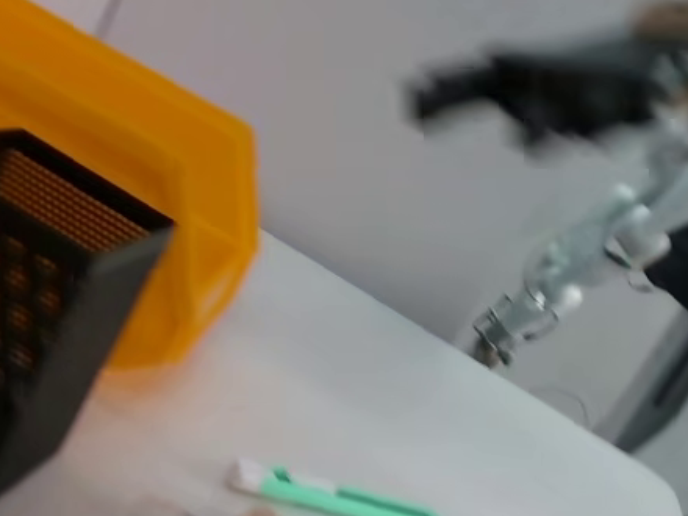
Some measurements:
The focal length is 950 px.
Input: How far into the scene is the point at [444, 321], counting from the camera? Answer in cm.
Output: around 84.6 cm
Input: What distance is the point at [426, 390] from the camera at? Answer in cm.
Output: around 66.7 cm
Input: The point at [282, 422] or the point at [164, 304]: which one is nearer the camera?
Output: the point at [164, 304]
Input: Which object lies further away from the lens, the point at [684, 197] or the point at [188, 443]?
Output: the point at [684, 197]
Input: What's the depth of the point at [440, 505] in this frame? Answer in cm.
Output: around 52.1 cm
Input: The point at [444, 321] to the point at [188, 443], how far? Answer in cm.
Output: around 43.1 cm
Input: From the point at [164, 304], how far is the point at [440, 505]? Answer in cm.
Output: around 19.9 cm
